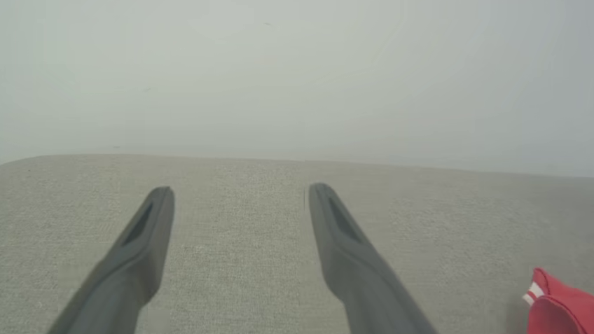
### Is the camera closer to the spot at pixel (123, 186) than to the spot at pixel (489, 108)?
yes

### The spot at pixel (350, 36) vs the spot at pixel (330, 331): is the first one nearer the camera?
no

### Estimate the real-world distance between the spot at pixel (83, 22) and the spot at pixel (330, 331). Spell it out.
twenty-three inches

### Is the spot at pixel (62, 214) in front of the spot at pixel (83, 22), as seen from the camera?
yes

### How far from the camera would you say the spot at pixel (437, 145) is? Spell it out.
twenty-seven inches

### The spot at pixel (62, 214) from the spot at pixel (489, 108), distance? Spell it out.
twenty-seven inches

